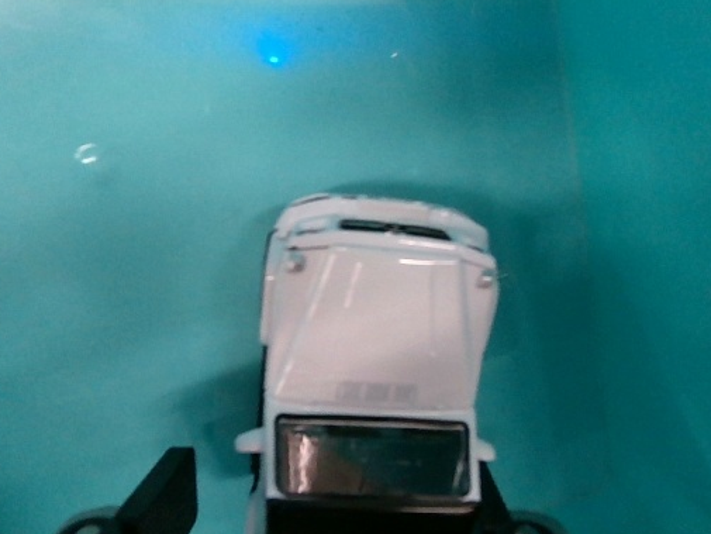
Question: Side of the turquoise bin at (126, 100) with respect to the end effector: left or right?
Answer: Left.

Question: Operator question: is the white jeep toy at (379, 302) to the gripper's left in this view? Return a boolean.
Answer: False

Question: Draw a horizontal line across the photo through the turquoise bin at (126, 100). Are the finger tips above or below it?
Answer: Below.

